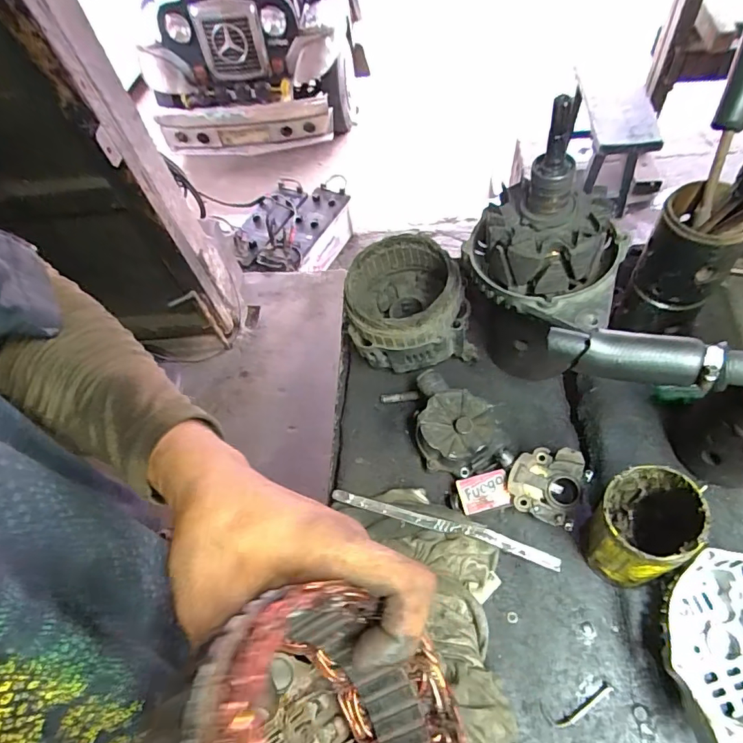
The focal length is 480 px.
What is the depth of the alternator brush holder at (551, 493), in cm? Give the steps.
Opposite edges: (566, 447), (566, 530)
Real size ≈ 8.4 cm
Apparent size = 530 − 447 = 83 px
Distance from the camera = focal length × real size / apparent size = 480 × 8.4 / 83 = 48.6 cm
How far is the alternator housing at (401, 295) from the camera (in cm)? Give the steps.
Opposite edges: (409, 233), (409, 373)
Real size ≈ 16.6 cm
Apparent size = 373 − 233 = 140 px
Distance from the camera = focal length × real size / apparent size = 480 × 16.6 / 140 = 56.9 cm
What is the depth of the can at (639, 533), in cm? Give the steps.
Opposite edges: (588, 525), (709, 525)
Real size ≈ 10.5 cm
Apparent size = 709 − 588 = 121 px
Distance from the camera = focal length × real size / apparent size = 480 × 10.5 / 121 = 41.7 cm
